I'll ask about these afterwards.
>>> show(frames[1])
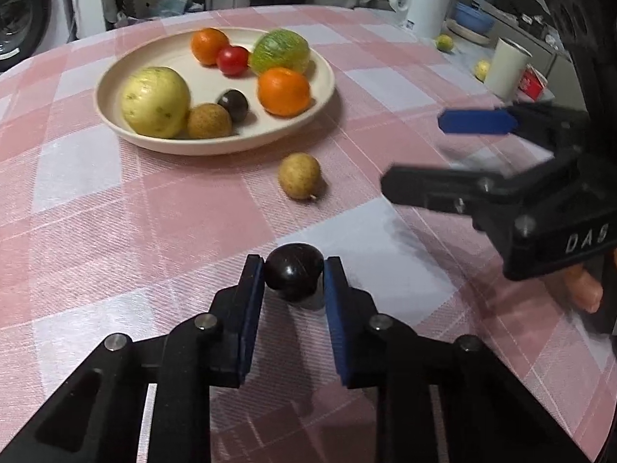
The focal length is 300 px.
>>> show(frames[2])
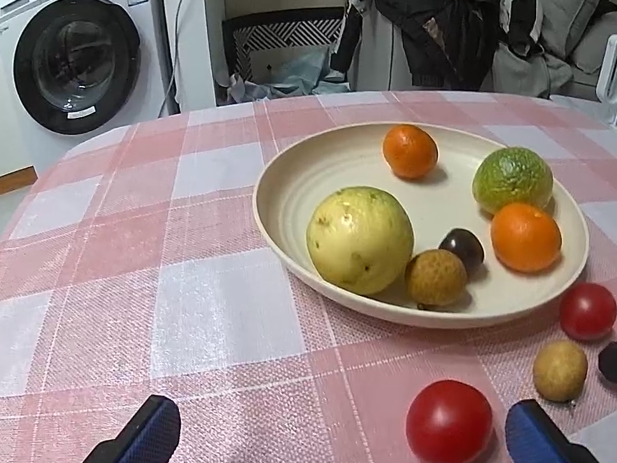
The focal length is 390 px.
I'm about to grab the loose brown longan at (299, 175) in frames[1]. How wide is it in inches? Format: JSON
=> {"result_in": 1.1}
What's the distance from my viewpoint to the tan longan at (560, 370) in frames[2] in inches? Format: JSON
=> {"result_in": 6.4}
